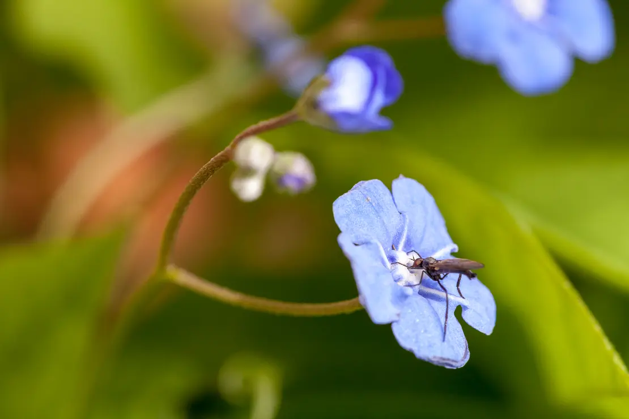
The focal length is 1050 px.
est. length of the blue flower at (395, 283): 0.010 metres.
the green stem at (258, 300) range from camera: 0.058 metres.
true length of the green stem at (258, 300): 0.011 metres.
